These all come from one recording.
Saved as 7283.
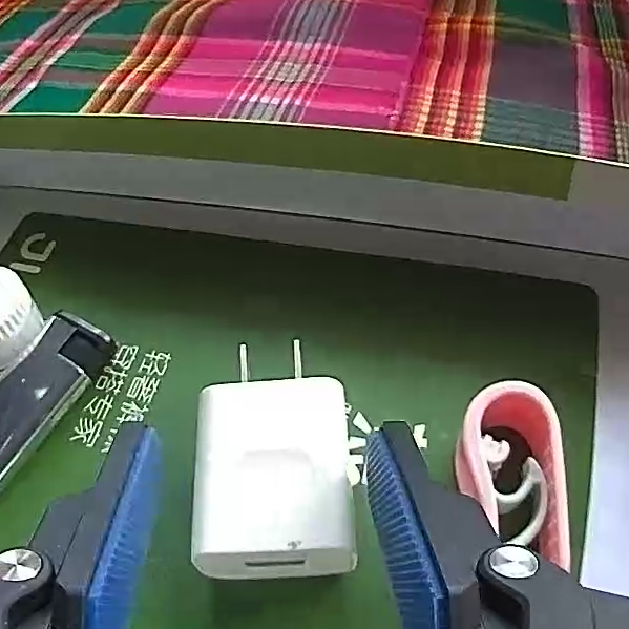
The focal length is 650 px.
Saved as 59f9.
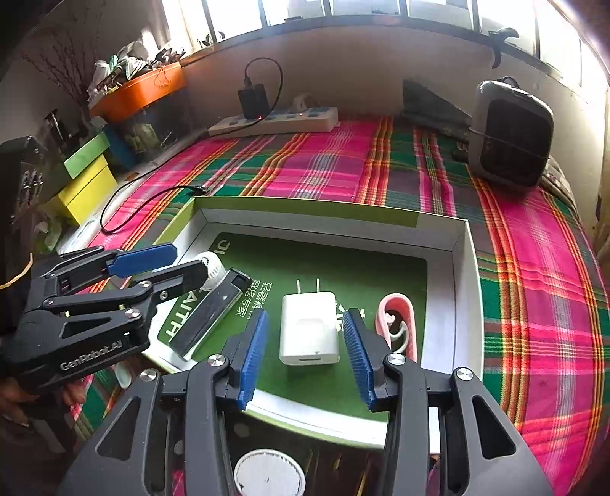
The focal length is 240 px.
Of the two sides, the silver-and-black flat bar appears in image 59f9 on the left.
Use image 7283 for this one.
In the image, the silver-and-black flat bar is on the left.
